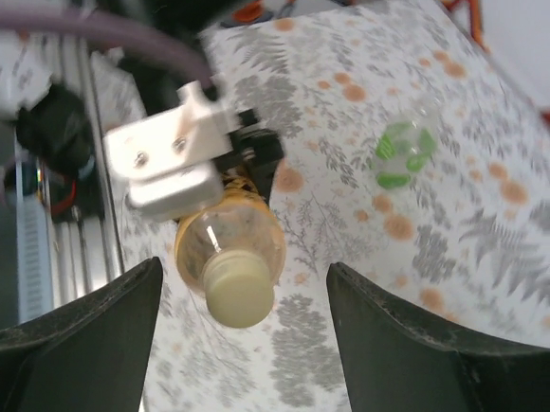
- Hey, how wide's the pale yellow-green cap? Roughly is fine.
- Approx. 1 inch
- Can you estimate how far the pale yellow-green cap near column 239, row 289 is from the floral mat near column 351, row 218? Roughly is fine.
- Approx. 16 inches
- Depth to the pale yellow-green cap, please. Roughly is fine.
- Approx. 6 inches
